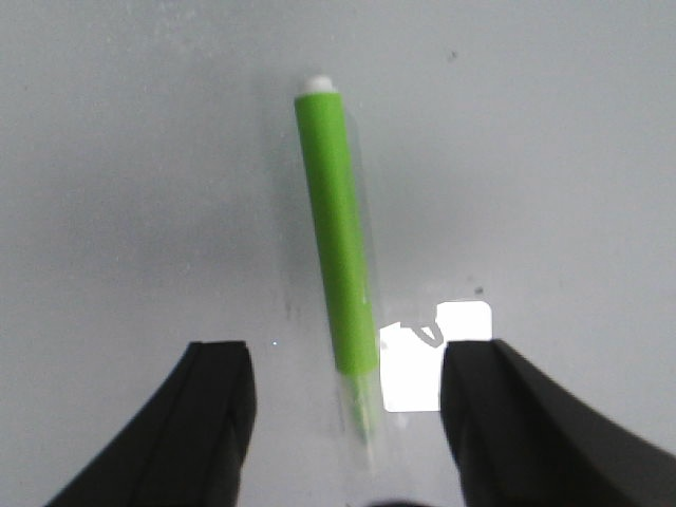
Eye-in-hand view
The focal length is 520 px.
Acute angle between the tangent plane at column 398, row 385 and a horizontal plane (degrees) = 0°
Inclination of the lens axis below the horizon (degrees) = 83°
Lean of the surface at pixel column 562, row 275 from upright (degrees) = 90°
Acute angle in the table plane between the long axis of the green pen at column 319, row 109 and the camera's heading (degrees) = 10°
